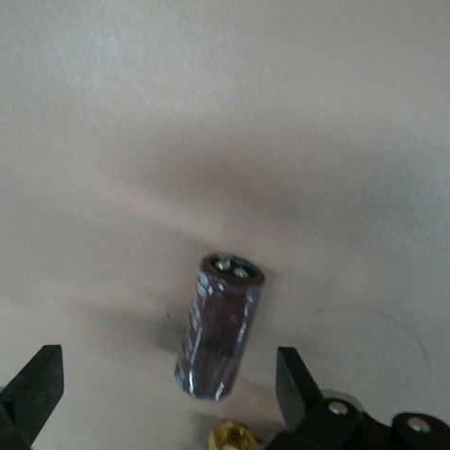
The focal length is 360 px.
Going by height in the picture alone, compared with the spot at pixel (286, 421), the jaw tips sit higher.
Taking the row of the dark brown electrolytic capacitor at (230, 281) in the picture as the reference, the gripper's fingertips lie below it.
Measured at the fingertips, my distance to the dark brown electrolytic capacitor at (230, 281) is 50 millimetres.
